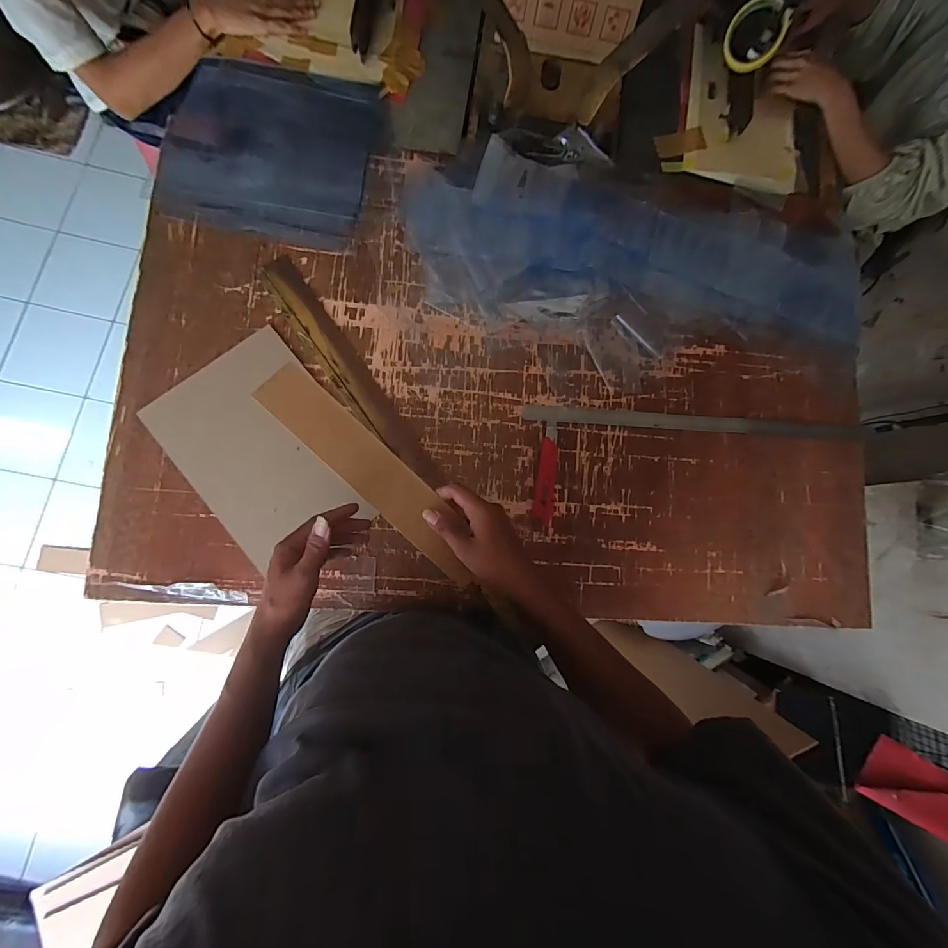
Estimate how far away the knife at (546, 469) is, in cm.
63.7
